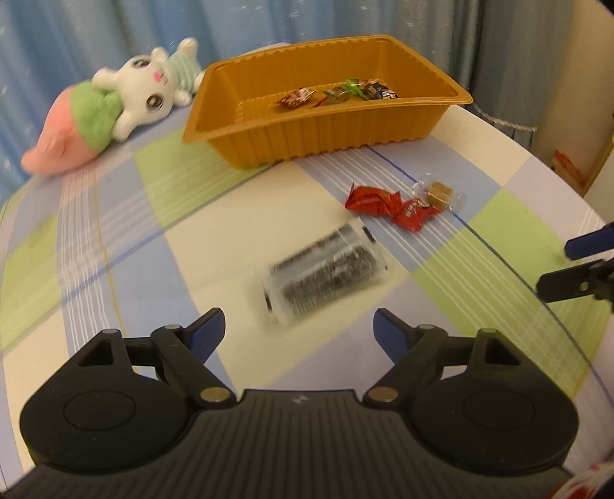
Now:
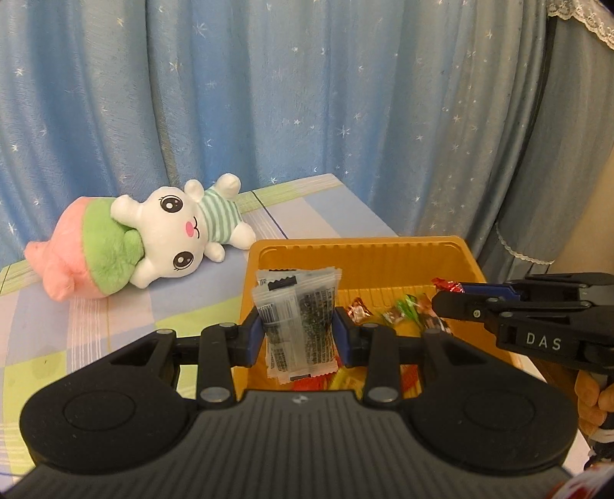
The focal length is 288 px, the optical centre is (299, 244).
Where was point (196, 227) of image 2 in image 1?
[162, 76]
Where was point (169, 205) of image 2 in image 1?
[138, 64]
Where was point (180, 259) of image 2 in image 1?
[152, 101]
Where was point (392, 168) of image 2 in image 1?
hidden
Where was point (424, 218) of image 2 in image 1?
hidden
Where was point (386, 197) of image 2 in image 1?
hidden
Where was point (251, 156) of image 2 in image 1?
[210, 44]
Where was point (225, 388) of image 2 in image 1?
on the gripper
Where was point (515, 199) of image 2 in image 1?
[482, 68]
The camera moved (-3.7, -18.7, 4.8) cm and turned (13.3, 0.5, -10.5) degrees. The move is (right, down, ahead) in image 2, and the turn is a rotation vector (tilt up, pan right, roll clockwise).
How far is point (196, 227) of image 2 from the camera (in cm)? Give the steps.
Match in image 1: (162, 76)
Lens distortion: too large to triangulate
Estimated depth: about 36.0 cm
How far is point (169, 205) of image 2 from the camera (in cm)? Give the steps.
Match in image 1: (138, 64)
Lens distortion: too large to triangulate
Estimated depth: about 33.5 cm
